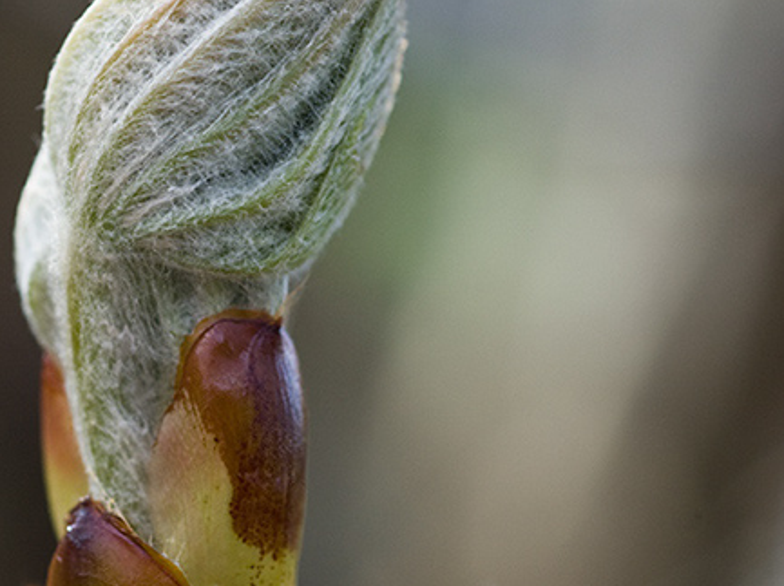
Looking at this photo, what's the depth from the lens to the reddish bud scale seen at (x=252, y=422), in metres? About 0.108 m.
